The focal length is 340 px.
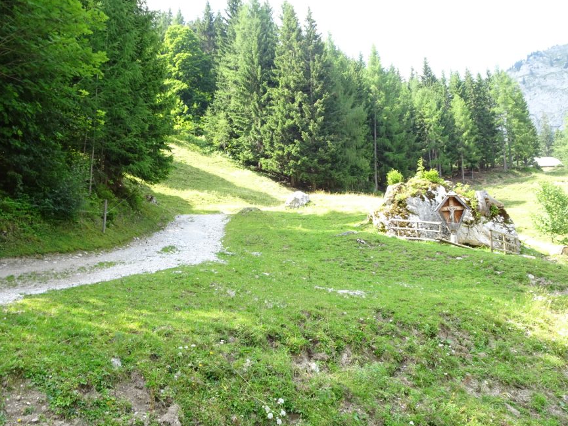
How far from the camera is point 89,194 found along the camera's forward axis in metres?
15.9

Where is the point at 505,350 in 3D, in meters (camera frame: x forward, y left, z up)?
(8.65, -5.58, -3.47)

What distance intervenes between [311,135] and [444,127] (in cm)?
3448

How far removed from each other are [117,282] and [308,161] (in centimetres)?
3641

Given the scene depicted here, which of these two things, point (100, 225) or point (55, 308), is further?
point (100, 225)

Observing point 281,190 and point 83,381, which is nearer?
point 83,381

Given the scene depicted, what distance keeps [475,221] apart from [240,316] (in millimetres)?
20743

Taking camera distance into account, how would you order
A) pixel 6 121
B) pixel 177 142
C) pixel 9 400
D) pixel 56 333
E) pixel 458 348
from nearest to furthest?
pixel 9 400, pixel 56 333, pixel 458 348, pixel 6 121, pixel 177 142

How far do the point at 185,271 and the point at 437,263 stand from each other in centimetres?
1133

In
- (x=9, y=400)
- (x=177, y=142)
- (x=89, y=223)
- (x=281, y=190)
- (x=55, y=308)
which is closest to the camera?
(x=9, y=400)

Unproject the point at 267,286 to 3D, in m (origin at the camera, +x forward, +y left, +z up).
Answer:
(10.60, 0.55, -2.33)

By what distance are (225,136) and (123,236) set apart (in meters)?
38.7

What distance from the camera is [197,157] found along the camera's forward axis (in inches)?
1978

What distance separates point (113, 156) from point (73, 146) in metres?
2.09

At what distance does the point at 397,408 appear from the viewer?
6172mm

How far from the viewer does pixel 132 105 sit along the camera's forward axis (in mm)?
17571

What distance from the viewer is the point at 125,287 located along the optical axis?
8.79 m

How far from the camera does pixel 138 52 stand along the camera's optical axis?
64.0 ft

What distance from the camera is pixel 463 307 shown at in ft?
33.7

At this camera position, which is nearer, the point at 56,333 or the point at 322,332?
the point at 56,333

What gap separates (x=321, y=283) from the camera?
11868 mm

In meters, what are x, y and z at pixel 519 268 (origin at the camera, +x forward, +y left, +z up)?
(14.72, -10.06, -2.39)

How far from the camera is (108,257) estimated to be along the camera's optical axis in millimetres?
13203
